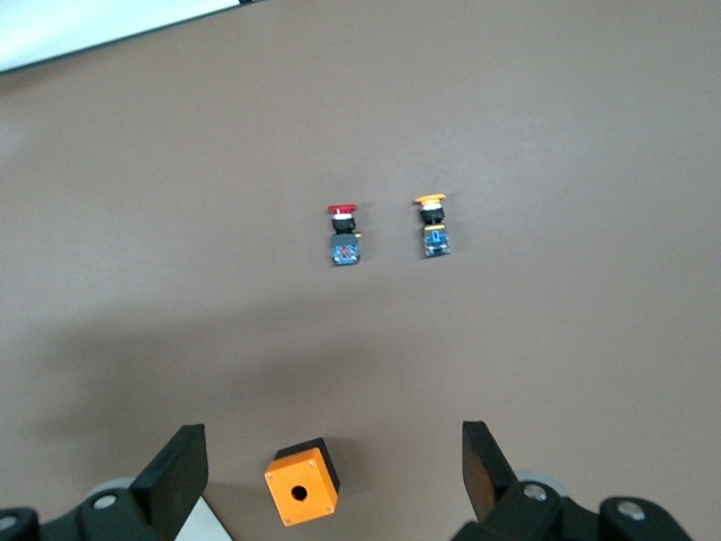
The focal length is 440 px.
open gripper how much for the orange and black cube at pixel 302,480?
Around 8.9 cm, I'd say.
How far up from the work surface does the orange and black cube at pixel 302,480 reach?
It stands 6.2 cm high.
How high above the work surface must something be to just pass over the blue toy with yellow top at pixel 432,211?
It reaches 3.4 cm.
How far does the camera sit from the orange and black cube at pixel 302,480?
Around 56.4 cm.
